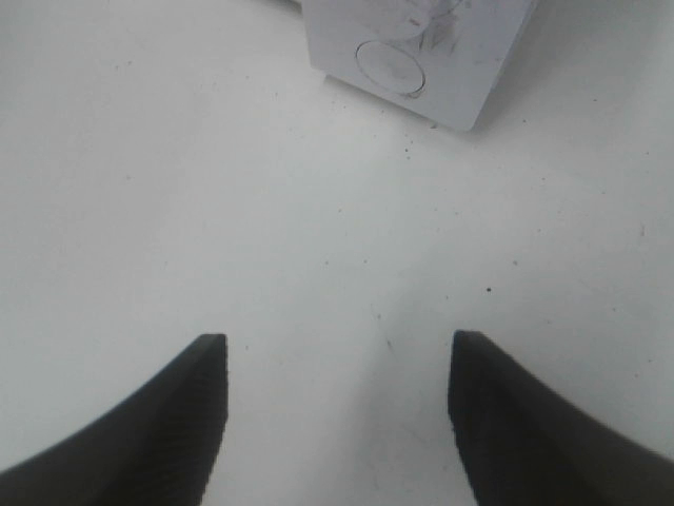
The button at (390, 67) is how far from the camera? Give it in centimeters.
24.2 centimeters.
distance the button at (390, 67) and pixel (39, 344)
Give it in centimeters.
21.3 centimeters.
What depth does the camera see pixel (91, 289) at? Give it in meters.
0.264 meters.
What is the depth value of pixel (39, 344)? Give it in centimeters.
25.8 centimeters.
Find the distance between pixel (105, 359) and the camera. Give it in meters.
0.254 meters.
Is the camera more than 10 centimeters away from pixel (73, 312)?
Yes.
